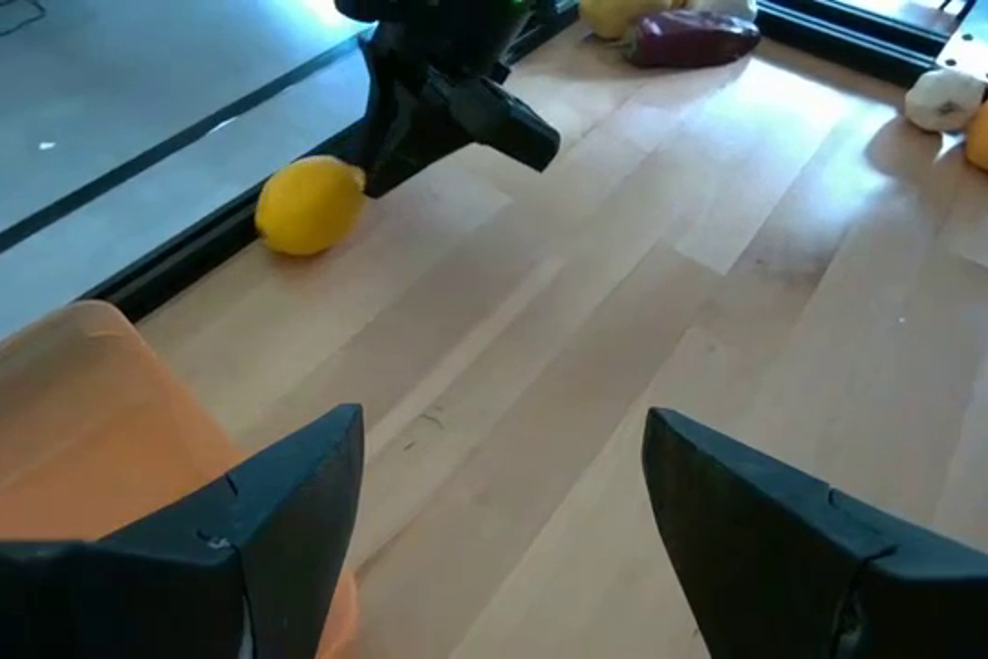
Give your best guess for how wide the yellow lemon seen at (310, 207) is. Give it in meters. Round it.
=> 0.06 m
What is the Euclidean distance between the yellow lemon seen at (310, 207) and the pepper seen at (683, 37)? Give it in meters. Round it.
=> 0.36 m
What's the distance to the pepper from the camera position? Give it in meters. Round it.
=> 0.49 m
